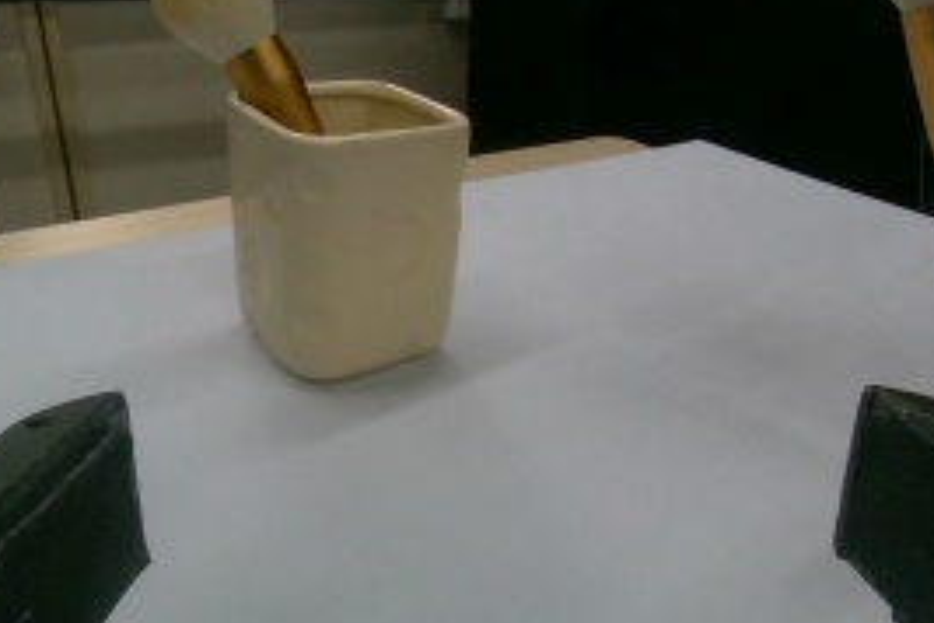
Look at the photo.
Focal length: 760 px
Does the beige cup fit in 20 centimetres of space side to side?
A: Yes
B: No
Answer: A: Yes
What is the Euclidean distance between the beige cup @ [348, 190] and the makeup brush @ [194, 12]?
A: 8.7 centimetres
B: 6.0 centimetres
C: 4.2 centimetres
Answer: A: 8.7 centimetres
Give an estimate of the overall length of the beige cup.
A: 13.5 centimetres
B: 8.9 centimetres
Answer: A: 13.5 centimetres
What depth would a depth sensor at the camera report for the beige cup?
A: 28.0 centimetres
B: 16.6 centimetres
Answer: A: 28.0 centimetres
